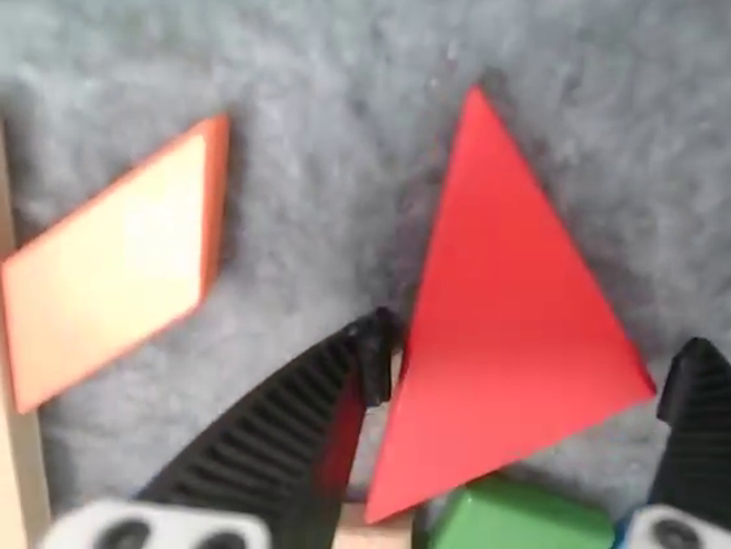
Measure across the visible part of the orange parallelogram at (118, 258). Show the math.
True size ≈ 2.6 cm
Endpoints: (81, 205), (167, 327)
Size in the image = √((167 - 81)² + (327 - 205)²) = 149 px
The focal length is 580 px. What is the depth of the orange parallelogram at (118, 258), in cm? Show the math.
Depth = focal length × true size / size in the image = 580 × 2.6 / 149 = 10.1 cm
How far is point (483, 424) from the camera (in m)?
0.116
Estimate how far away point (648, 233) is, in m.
0.107
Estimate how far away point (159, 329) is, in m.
0.109
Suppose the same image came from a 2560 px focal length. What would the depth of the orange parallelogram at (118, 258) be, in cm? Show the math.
Depth = focal length × true size / size in the image = 2560 × 2.6 / 149 = 44.7 cm
